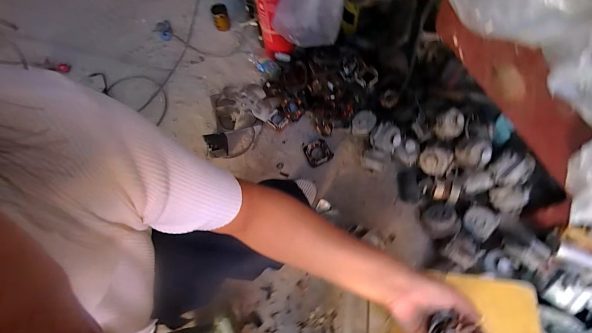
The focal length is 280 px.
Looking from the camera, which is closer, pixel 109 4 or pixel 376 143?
pixel 376 143

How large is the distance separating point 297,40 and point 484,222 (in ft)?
2.308

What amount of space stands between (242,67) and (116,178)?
41.87 inches

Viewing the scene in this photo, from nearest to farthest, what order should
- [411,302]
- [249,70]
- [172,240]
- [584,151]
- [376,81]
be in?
[584,151]
[411,302]
[172,240]
[376,81]
[249,70]

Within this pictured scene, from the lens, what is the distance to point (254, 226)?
355mm

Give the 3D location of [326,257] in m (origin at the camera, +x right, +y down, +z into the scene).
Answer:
(0.037, 0.111, 0.346)

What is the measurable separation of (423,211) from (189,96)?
93.1 cm

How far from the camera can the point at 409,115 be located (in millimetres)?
944

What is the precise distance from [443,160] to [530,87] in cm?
53.6

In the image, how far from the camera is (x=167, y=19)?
3.995ft

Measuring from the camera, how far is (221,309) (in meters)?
0.796

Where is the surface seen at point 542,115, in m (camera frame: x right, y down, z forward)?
(0.299, -0.062, 0.346)

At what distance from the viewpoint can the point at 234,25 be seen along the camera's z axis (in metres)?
1.290

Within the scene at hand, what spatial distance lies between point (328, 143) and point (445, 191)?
400 mm

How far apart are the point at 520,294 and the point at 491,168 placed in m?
0.516

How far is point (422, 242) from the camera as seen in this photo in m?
0.864

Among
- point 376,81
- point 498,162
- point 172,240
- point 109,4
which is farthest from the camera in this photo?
point 109,4

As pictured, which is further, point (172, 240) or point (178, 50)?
point (178, 50)

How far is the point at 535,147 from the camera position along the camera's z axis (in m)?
0.376

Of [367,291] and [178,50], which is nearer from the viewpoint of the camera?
[367,291]

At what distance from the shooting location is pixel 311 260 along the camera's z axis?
353 millimetres

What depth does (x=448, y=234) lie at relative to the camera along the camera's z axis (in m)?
0.806

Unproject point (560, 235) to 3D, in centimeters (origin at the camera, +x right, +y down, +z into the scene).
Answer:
(67.6, 17.5, 72.8)
